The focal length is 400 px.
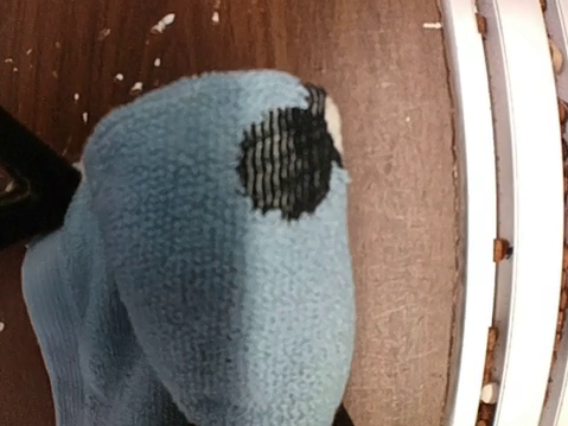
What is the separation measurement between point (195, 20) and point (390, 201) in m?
0.081

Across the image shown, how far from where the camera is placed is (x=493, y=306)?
11.8cm

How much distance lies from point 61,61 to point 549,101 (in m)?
0.166

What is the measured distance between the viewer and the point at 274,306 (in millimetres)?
62

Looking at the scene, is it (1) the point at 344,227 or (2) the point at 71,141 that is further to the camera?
(2) the point at 71,141

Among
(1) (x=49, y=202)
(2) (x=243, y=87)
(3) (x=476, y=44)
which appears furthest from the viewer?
(3) (x=476, y=44)

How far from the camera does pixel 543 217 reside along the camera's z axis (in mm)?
115

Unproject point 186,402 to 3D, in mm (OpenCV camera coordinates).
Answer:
(-17, 34, 65)

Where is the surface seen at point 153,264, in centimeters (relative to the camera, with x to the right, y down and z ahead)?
(-2.2, 0.9, 6.4)

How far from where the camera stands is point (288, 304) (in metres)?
0.063

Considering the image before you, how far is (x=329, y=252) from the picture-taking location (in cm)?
6.4

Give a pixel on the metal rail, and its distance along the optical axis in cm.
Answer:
[505, 203], 11.5 cm

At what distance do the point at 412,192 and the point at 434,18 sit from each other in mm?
57

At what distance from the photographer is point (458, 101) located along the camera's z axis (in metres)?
0.113

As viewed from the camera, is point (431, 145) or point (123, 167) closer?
point (123, 167)

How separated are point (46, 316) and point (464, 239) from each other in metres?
0.131

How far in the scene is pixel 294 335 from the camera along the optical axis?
63mm

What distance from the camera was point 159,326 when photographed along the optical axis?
2.56 inches
